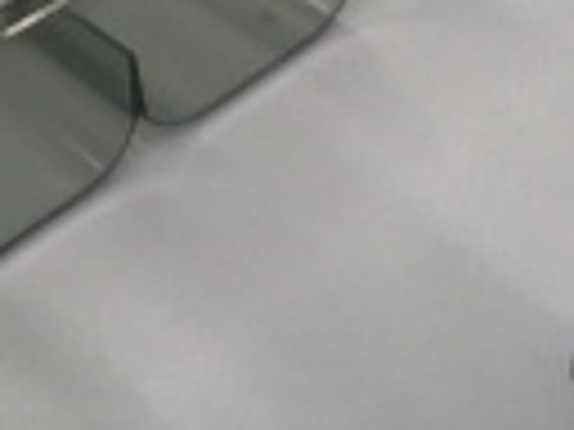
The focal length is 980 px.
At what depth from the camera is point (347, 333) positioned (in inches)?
6.36

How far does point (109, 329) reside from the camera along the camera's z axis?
16.1 cm

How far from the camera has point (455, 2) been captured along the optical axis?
217mm

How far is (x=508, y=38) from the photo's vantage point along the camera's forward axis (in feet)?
0.686

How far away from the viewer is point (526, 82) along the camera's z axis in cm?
20.0

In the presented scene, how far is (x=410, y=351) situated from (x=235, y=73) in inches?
2.61

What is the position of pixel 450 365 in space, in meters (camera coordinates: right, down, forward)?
(0.024, 0.023, 0.158)

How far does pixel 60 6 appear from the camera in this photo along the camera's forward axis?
14.5 centimetres

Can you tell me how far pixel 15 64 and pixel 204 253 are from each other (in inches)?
1.89

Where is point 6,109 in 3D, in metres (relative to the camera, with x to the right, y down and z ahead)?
(-0.044, -0.017, 0.149)

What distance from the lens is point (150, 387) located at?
6.07 inches

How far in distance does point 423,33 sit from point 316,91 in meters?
0.029

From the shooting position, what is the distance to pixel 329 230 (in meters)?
0.175

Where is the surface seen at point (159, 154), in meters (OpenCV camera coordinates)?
(-0.025, -0.012, 0.187)

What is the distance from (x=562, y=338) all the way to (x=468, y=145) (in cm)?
4.3

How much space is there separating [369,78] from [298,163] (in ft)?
0.091

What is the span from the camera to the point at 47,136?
0.530 feet
